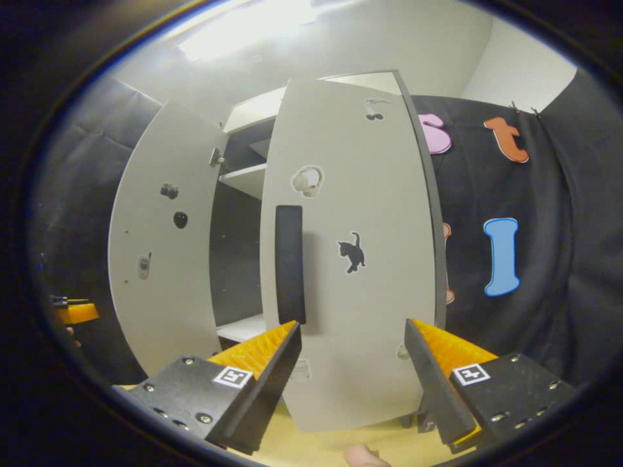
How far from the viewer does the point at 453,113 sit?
59.6cm

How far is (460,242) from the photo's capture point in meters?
0.564

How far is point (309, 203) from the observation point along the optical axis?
0.256m

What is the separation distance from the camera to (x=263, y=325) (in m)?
0.525

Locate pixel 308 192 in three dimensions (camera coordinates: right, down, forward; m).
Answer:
(-0.005, -0.057, 0.257)

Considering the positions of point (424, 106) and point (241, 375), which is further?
point (424, 106)

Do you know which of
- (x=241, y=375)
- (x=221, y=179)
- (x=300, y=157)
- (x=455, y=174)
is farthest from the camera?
(x=455, y=174)

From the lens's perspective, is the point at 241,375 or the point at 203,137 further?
the point at 203,137

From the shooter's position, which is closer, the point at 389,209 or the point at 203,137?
the point at 389,209

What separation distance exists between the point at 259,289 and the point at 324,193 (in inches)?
20.29

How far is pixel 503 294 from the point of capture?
1.549 feet

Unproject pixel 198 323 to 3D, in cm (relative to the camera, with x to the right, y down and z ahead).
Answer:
(-27.0, 22.6, 38.5)

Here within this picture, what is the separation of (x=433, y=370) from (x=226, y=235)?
1.842 feet

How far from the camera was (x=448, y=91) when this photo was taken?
1.203 meters

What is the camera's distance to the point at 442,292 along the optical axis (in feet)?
0.918

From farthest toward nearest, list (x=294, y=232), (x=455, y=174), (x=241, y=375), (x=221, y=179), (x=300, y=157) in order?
(x=455, y=174) > (x=221, y=179) > (x=300, y=157) > (x=294, y=232) > (x=241, y=375)

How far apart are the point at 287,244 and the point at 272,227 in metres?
0.030

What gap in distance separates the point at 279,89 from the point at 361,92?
336 millimetres

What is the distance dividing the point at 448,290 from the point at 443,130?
0.706 metres

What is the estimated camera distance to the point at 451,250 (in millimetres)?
574

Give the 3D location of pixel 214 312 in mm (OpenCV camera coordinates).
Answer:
(-255, 219, 451)

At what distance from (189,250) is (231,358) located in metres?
0.392

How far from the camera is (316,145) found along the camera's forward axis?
0.269 meters
